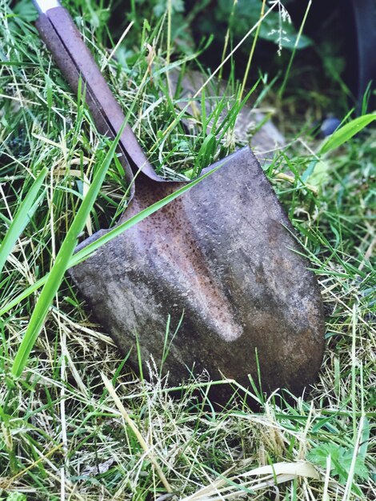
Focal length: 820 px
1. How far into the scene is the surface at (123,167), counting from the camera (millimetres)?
around 932 mm
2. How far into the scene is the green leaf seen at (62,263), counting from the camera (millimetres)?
around 762 mm
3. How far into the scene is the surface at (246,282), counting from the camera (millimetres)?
around 905 mm
